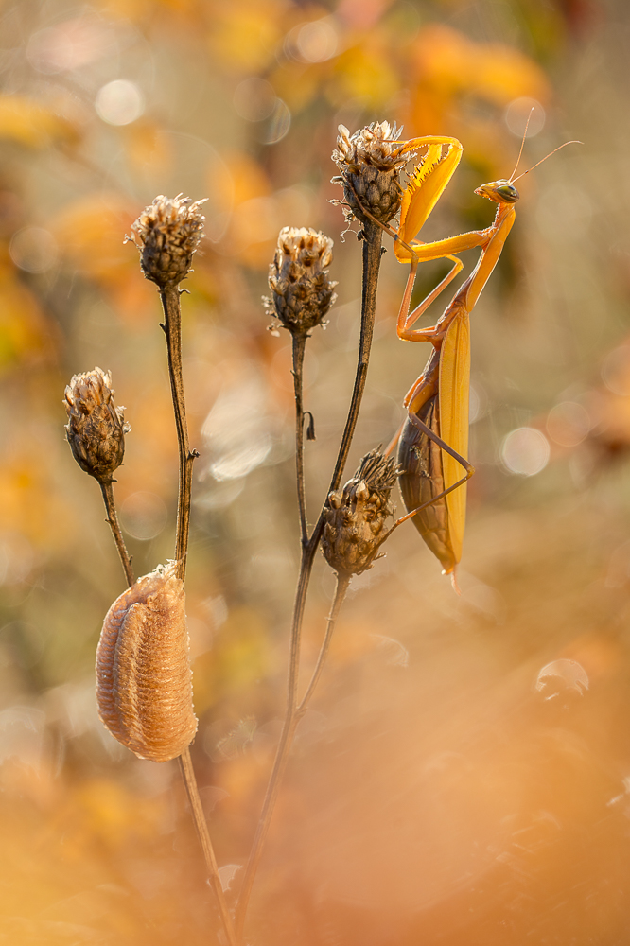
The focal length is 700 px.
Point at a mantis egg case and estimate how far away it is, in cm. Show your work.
Location: (148, 668)
Endpoints: (146, 575), (148, 757)
Size in pixels = √((148 - 146)² + (757 - 575)²) = 182 px
Physical size ≈ 3.0 cm
Distance from the camera = focal length × physical size / size in pixels = 700 × 3.0 / 182 = 11.5 cm
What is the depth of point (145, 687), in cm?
11.5
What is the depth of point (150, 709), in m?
0.116
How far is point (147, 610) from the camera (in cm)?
11.3
